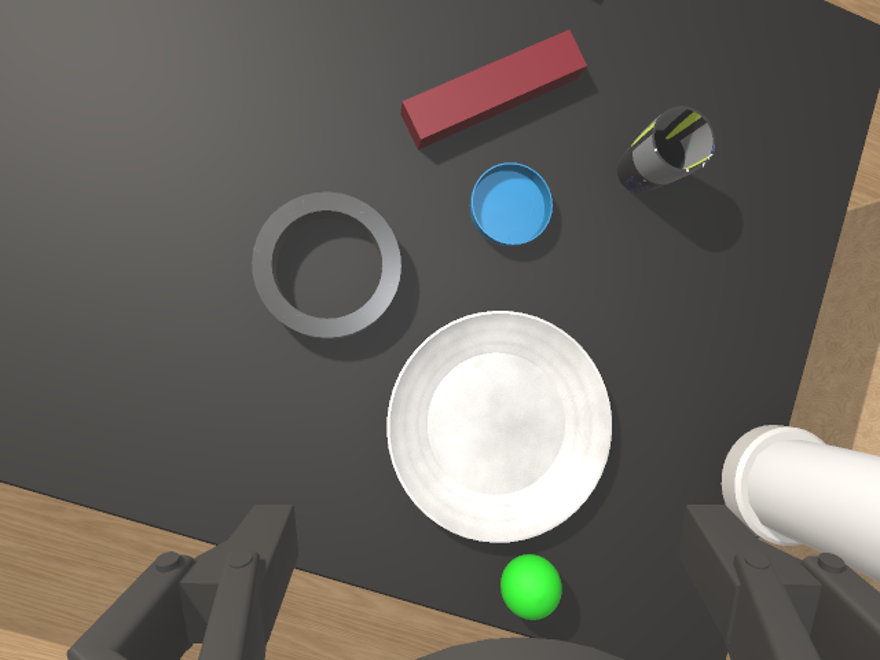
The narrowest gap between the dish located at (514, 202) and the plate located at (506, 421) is 0.050 m.
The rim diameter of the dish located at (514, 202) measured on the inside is 0.059 m.
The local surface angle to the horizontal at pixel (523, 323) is 33 deg.
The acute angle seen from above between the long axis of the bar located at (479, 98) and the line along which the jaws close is 26 deg.
